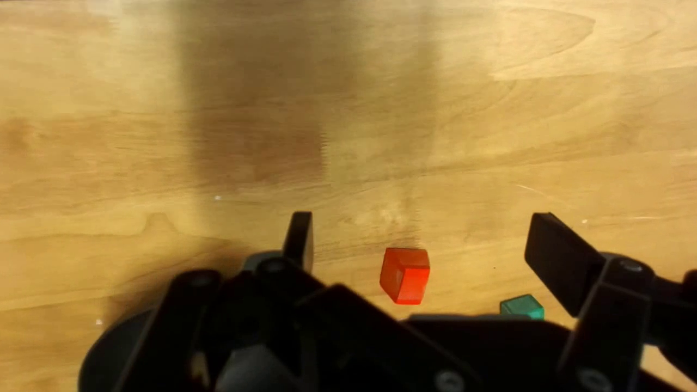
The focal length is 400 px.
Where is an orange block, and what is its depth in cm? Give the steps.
Location: (405, 262)
Opposite edges: (403, 304), (405, 249)
Span in the image = sqrt((405 - 403)**2 + (304 - 249)**2) = 55 px
Physical span ~ 4.8 cm
Depth = focal length * physical span / span in the image = 400 * 4.8 / 55 = 34.9 cm
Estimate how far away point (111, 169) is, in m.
0.299
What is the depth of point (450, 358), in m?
0.074
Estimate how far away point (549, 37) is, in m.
0.320
